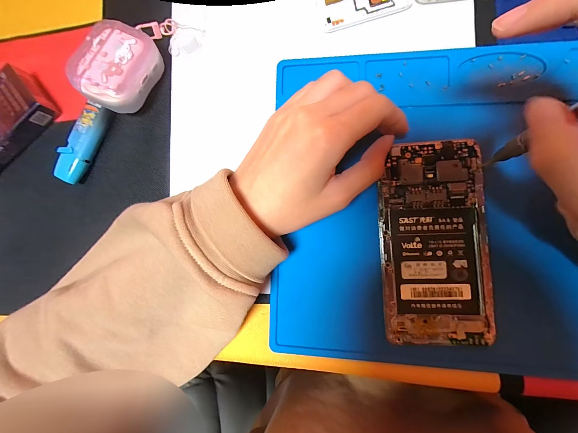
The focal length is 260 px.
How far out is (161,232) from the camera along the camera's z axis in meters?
0.147

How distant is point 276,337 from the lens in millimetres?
196

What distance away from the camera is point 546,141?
11.1cm

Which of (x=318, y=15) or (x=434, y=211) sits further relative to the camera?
(x=318, y=15)

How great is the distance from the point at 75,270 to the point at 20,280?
0.096 m

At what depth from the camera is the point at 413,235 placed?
0.602 ft

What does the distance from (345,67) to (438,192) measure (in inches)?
4.61

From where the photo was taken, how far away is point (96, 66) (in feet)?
0.630

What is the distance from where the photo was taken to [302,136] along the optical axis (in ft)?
0.458

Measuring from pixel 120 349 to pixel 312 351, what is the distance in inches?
5.37

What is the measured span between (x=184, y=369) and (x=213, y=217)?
132mm

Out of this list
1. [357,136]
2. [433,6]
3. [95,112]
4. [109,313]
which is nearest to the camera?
[357,136]

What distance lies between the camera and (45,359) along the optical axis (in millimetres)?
164

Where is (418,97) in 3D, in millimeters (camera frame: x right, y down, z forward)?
(97, -89, 191)

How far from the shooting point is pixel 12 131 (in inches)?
8.62

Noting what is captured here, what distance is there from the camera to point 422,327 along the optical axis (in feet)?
0.585

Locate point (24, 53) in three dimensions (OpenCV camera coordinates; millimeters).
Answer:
(-252, -156, 245)

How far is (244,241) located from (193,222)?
32 mm

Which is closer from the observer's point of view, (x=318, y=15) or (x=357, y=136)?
(x=357, y=136)

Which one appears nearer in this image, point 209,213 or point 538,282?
point 209,213

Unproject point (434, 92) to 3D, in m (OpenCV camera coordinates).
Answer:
(0.108, -0.092, 0.190)

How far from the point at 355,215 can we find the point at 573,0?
0.448 feet

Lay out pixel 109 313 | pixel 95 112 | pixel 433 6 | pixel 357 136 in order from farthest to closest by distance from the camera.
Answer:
pixel 95 112 → pixel 433 6 → pixel 109 313 → pixel 357 136
